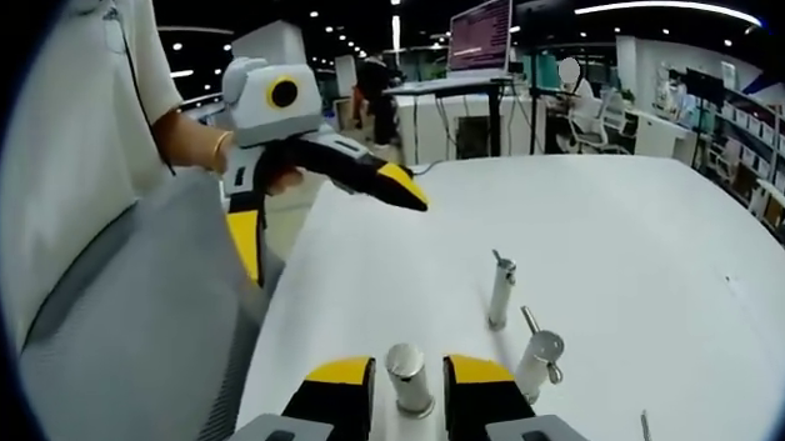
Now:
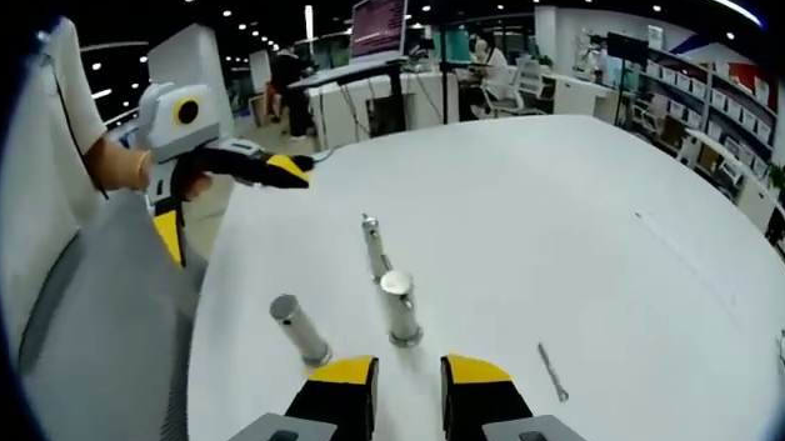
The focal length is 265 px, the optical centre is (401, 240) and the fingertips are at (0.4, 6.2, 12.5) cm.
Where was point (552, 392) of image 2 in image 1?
out of view
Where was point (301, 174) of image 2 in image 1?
[417, 192]
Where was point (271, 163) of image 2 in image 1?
[383, 172]
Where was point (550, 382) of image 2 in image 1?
out of view
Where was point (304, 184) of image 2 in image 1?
[422, 205]
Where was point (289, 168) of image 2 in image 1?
[404, 182]
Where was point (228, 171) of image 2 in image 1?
[325, 171]
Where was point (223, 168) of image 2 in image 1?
[319, 166]
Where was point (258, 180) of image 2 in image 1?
[362, 189]
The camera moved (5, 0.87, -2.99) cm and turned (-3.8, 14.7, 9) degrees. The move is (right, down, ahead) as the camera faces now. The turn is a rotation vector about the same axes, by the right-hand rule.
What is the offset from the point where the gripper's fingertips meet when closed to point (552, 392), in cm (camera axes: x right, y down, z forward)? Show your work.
Same point in image 1: out of view, so can't triangulate
Depth by eye ≈ 14.3 cm
Right of the camera ≈ 10.7 cm
Down from the camera ≈ 10.8 cm
From the fingertips = (right, down, depth) - fingertips = (10.7, 10.8, 14.3) - (0.4, 6.2, 12.5) = (10.3, 4.6, 1.8) cm
Between the fingers? no
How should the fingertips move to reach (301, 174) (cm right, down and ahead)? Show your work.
Same point in image 1: (417, 192)
Lens distortion: too large to triangulate
Depth by eye ≈ 22.6 cm
Right of the camera ≈ -9.2 cm
Down from the camera ≈ -6.1 cm
From the fingertips = (right, down, depth) - fingertips = (-9.2, -6.1, 22.6) - (0.4, 6.2, 12.5) = (-9.6, -12.3, 10.1) cm
Between the fingers? no
